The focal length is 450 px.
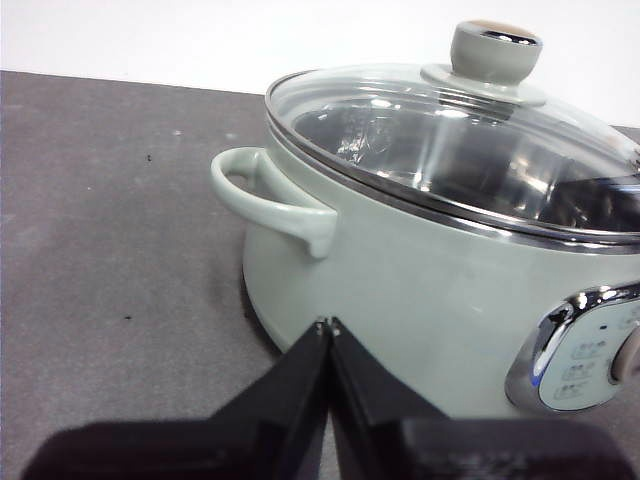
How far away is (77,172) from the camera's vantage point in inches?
17.04

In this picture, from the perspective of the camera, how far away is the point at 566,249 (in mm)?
175

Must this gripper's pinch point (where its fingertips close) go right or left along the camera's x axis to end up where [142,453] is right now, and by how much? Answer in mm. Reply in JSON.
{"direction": "left", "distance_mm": 21}

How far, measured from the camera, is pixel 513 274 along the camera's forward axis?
0.18 meters

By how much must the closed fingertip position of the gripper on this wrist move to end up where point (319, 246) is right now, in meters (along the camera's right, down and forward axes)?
(-0.003, -0.024, 0.070)

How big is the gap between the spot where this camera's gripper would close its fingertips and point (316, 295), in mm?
88

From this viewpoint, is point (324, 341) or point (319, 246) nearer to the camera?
point (324, 341)

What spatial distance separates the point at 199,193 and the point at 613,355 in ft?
1.17

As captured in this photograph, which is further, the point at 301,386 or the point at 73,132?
the point at 73,132

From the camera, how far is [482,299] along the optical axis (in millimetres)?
185

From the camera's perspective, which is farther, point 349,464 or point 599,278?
point 599,278

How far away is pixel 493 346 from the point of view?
19.4 centimetres

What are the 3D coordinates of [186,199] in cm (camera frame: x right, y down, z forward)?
(-13.1, -3.8, 42.4)

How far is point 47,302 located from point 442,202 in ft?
0.84

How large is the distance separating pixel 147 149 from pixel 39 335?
281 mm

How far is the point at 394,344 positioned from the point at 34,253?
0.27m

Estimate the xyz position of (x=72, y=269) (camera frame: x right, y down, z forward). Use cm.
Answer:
(-17.9, 2.0, 32.0)

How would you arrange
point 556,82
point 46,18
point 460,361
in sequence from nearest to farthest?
point 460,361 < point 46,18 < point 556,82

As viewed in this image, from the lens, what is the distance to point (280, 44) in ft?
2.37

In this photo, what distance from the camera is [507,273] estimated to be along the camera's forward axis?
180 millimetres

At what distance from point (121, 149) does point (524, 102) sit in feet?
1.34

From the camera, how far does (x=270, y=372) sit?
9.6 cm

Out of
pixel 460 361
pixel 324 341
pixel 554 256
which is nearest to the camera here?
pixel 324 341

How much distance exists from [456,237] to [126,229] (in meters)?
0.29

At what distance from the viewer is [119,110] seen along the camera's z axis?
22.88 inches

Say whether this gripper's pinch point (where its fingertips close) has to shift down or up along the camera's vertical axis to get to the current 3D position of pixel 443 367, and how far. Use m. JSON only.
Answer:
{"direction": "down", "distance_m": 0.030}

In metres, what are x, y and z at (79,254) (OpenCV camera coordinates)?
(-0.182, 0.010, 0.335)
